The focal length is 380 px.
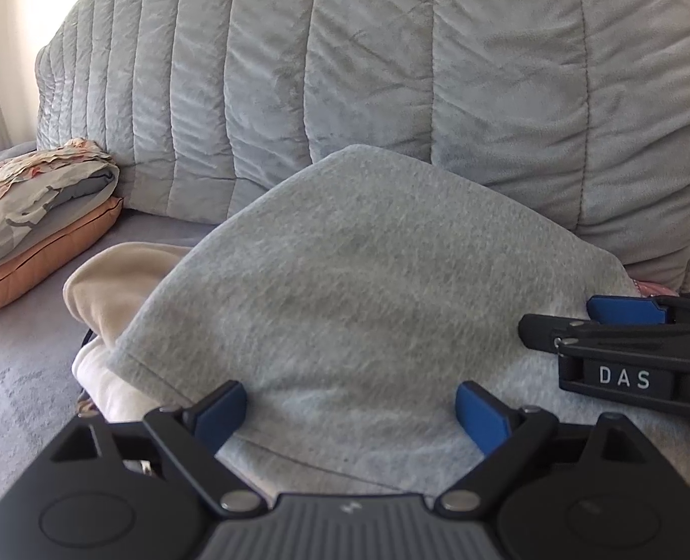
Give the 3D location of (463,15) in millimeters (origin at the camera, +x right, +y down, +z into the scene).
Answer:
(100, -231, 254)

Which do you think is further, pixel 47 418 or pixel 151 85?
pixel 151 85

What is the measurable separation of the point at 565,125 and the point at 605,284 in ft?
0.421

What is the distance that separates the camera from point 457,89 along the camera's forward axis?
0.931 feet

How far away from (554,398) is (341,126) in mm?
314

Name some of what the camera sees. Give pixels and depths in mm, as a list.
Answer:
- grey garment (353, 270): 178 mm
- quilted cushion (403, 74): 305 mm

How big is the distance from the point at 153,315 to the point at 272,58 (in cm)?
35.5

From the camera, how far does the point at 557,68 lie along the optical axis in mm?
227

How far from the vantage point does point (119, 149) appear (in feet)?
2.067

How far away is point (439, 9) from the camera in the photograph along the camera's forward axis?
26.3 centimetres

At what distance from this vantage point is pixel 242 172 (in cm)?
47.0

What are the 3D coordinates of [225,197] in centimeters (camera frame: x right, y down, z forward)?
(-16.7, -11.7, 49.7)

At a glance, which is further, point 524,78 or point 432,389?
point 524,78

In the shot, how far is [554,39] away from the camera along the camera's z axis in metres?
0.217

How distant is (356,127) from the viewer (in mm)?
348

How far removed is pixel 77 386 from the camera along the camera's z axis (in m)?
0.302

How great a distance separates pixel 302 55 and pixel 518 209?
27.9 cm

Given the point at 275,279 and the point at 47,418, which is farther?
the point at 47,418
